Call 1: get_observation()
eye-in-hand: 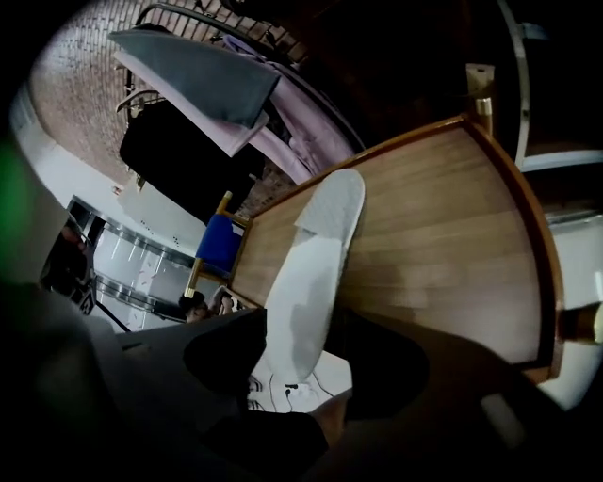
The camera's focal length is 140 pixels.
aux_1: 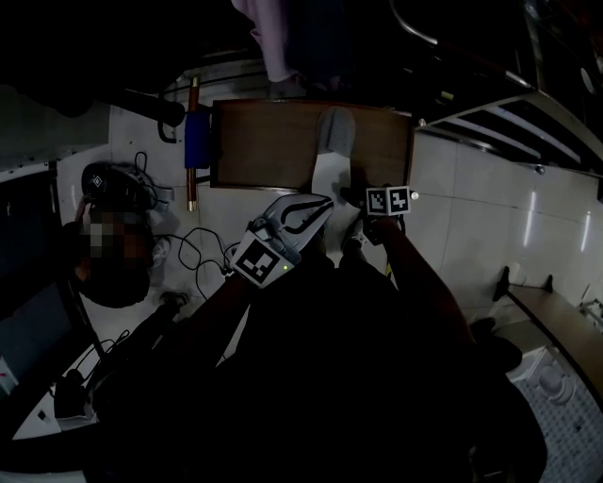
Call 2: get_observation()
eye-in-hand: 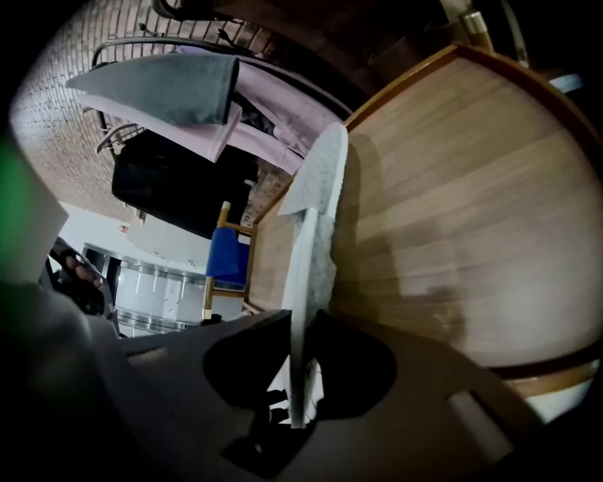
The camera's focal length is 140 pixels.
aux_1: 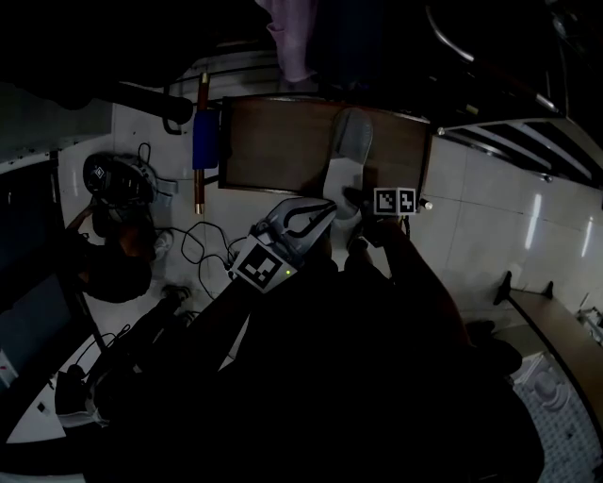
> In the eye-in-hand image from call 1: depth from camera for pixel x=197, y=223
138.2 centimetres
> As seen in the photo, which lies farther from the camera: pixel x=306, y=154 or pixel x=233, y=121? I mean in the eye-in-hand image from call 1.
Pixel x=306, y=154
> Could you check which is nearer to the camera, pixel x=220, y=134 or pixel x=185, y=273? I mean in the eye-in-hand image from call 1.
Pixel x=220, y=134
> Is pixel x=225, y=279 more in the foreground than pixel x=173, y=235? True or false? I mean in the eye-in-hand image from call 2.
True
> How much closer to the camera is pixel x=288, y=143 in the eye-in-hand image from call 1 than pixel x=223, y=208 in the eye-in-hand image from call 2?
7.3 centimetres
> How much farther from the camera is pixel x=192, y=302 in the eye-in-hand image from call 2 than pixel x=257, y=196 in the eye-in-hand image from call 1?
79.1 centimetres
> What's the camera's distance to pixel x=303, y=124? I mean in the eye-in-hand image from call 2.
27.4 centimetres
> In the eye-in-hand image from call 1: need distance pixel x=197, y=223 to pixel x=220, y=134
152.3 centimetres
